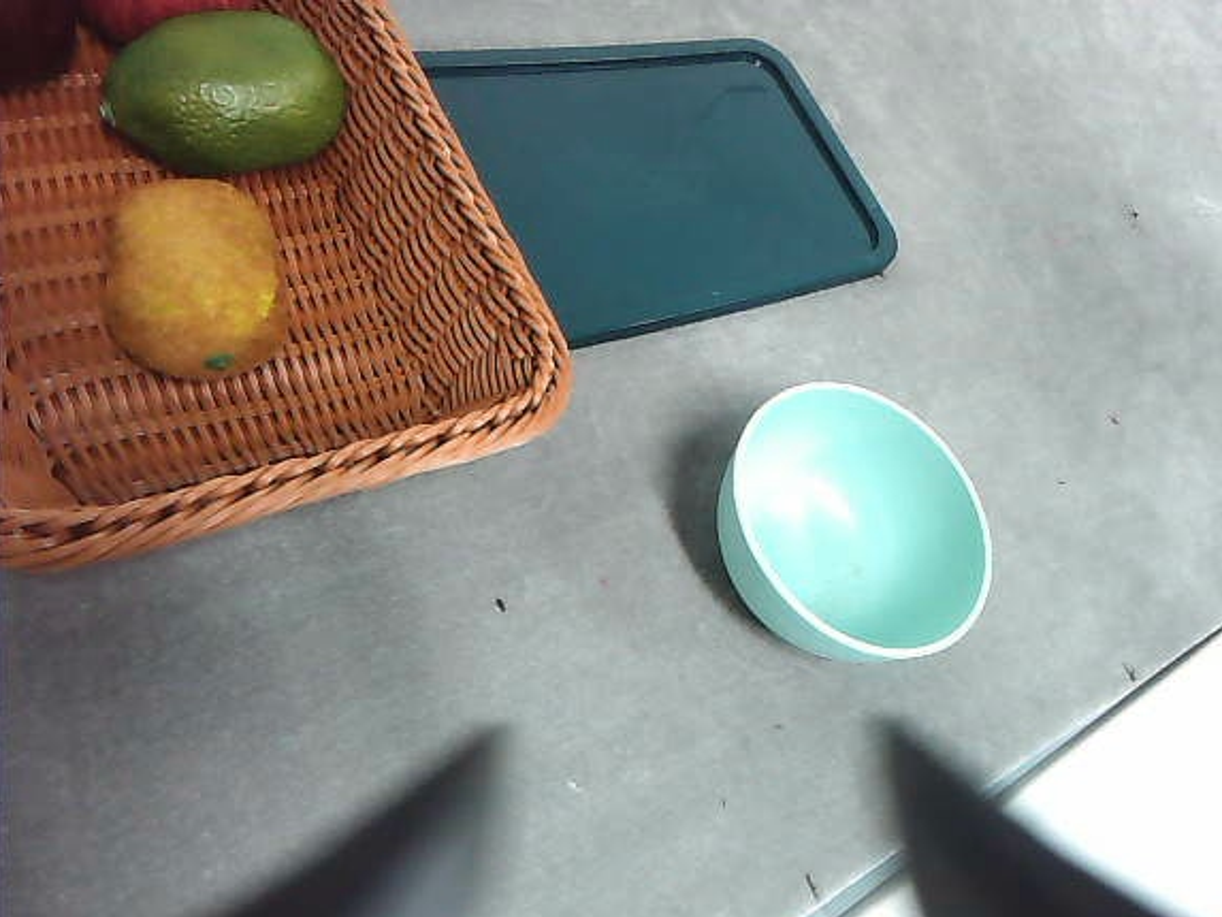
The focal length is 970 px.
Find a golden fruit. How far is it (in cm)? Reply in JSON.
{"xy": [195, 280], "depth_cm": 30.5}
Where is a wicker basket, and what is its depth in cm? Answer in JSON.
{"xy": [455, 320], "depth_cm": 36.8}
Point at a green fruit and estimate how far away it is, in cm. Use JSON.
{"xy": [227, 90], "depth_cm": 34.1}
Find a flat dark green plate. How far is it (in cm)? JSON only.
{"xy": [647, 180], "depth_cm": 49.0}
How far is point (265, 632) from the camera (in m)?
0.33
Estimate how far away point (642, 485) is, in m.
0.41
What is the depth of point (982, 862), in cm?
8.5
